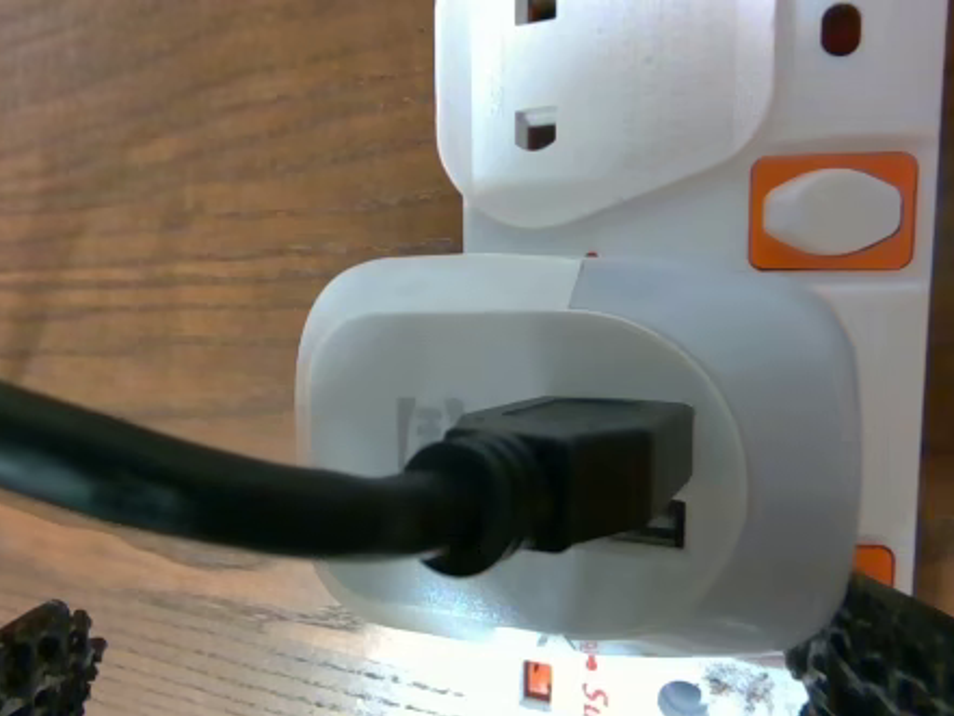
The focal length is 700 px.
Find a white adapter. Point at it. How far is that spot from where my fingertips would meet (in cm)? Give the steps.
Where the fingertips would meet: at (407, 643), depth ≈ 9.5 cm
White adapter: at (691, 139), depth ≈ 9.6 cm
Forward = object depth − fingertip depth = 9.6 − 9.5 = 0.1 cm
Right of the fingertips ≈ 3.9 cm
Down from the fingertips ≈ -6.9 cm
Total distance = √(forward² + right² + down²) = √(0.1² + 3.9² + (-6.9)²) = 7.9 cm
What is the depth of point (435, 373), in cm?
8.4
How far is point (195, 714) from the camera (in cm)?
18.5
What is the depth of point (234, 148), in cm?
16.3
